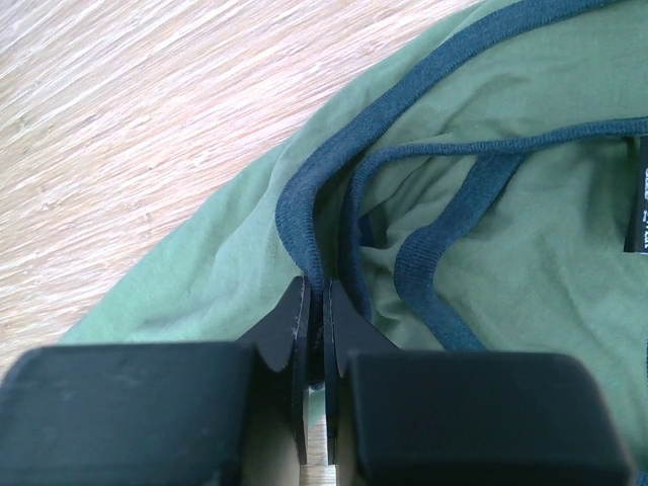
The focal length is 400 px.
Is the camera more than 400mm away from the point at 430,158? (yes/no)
No
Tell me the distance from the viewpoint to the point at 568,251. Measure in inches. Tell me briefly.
The distance between the lens and the point at 568,251 is 6.8in.
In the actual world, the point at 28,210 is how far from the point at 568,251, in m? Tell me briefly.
The distance separating the point at 28,210 and the point at 568,251 is roughly 0.391m.
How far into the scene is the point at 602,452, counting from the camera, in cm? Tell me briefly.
The distance from the camera to the point at 602,452 is 3.0cm.
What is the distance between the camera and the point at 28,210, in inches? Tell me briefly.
Seen from the camera, the point at 28,210 lies at a depth of 13.0in.
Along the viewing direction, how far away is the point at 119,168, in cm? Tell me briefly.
The point at 119,168 appears at a camera distance of 28.6cm.
